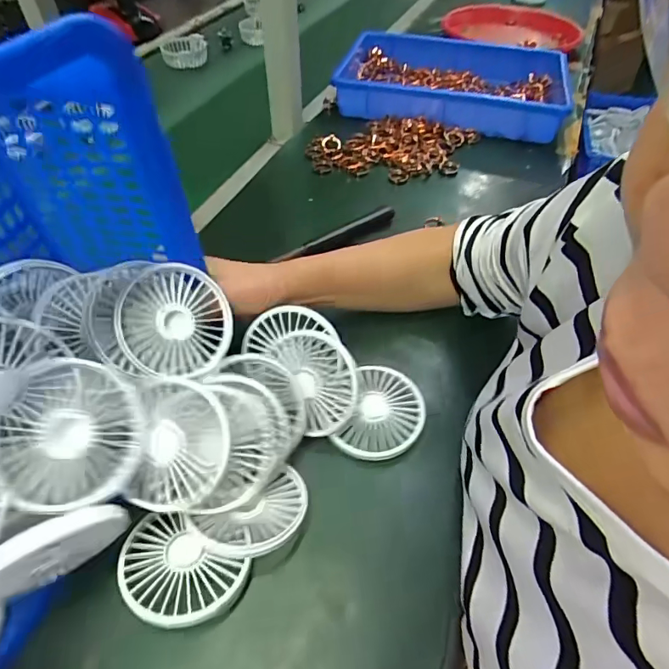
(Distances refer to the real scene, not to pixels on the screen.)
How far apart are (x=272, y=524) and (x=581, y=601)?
0.687ft

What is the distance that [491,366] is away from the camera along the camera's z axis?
447 mm

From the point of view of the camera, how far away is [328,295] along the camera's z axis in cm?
44.9

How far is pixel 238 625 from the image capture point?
321 mm

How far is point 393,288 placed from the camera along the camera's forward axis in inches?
18.11

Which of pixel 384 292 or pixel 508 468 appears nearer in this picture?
pixel 508 468

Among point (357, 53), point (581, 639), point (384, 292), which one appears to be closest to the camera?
point (581, 639)

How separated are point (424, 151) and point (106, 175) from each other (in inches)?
19.84

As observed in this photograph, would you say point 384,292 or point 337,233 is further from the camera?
point 337,233

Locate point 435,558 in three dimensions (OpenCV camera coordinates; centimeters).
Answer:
(7.7, 17.0, 36.2)

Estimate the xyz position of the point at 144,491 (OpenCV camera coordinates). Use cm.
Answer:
(-13.0, 10.7, 32.6)

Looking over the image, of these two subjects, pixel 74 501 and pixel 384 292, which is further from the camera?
pixel 384 292

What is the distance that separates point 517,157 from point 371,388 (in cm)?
49.7

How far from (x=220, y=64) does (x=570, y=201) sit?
89.3 centimetres

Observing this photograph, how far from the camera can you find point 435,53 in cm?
89.0

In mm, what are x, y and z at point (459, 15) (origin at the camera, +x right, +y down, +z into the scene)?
(298, -759, 1132)

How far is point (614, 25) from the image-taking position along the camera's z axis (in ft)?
6.987

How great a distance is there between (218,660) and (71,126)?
0.352 m

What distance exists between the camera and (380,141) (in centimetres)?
72.3

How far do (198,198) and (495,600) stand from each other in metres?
1.056

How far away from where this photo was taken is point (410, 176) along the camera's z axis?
2.210ft

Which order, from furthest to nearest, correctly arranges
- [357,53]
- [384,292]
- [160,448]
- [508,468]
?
1. [357,53]
2. [384,292]
3. [160,448]
4. [508,468]

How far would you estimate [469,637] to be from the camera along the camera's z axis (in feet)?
0.940
